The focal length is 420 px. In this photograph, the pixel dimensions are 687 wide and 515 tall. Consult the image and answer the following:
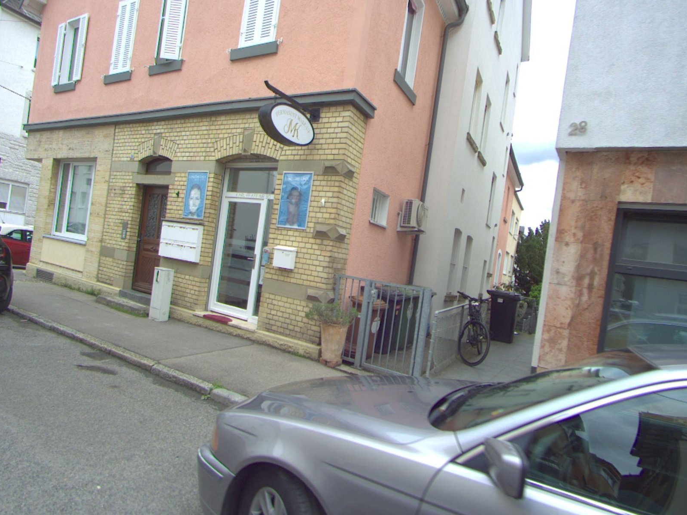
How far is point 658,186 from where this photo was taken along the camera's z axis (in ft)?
13.6

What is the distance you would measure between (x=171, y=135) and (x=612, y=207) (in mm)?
7840

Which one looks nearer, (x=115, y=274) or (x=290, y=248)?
(x=290, y=248)

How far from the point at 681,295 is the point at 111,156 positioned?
1067 cm

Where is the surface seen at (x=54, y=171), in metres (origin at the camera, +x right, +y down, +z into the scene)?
(-7.67, -2.18, 11.57)

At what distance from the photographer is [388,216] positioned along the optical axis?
7991 mm

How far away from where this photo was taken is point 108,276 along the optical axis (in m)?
9.61

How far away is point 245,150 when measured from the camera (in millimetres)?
7408

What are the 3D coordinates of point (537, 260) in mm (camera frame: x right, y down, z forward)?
(14942, 197, 32208)

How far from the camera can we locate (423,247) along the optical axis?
9510 mm

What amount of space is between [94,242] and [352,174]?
692cm

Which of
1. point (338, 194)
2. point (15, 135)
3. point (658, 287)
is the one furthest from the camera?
point (15, 135)

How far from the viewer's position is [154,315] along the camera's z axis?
790cm

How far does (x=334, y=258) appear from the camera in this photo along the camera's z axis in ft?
20.8

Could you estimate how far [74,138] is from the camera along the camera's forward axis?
10.9 metres

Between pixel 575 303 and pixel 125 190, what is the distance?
9.05m

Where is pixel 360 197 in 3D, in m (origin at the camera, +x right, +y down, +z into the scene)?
(0.28, -0.92, 6.84)

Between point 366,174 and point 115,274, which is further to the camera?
point 115,274

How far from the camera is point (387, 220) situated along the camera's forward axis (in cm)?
799

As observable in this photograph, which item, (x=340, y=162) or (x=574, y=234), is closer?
(x=574, y=234)

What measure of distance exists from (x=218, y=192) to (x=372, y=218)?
2.90 meters

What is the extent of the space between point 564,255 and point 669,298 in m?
1.03

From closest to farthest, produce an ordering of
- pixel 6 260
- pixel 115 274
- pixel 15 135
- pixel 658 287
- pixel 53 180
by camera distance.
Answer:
pixel 658 287 → pixel 6 260 → pixel 115 274 → pixel 53 180 → pixel 15 135
